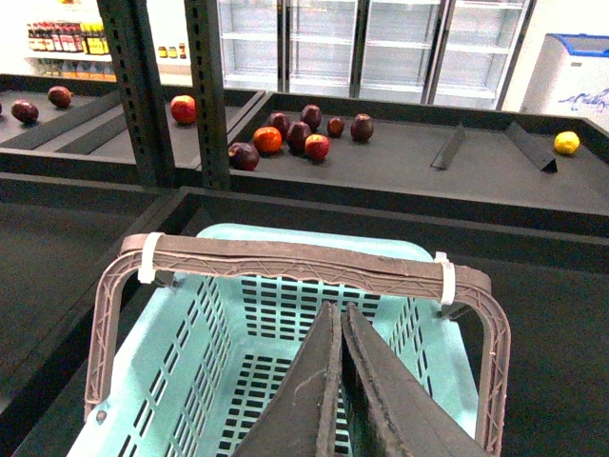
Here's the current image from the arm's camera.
**Question:** I want the one farther from the camera, the surface at (x=178, y=413) or the yellow lemon @ (x=567, y=142).
**Answer:** the yellow lemon @ (x=567, y=142)

**Question:** In terms of distance from the camera, does the basket @ (x=190, y=343) exceed the surface at (x=120, y=400)?
**Answer:** yes

**Question:** Tell me how far into the scene the surface at (x=571, y=159) sits, measured from the camera.
**Answer:** 120.4cm

**Question:** Check which of the surface at (x=368, y=411) and the surface at (x=553, y=166) is farther from the camera.
**Answer:** the surface at (x=553, y=166)

**Question:** Checking: how far is the surface at (x=365, y=367) from my camera right now?
**Answer:** 7.6cm

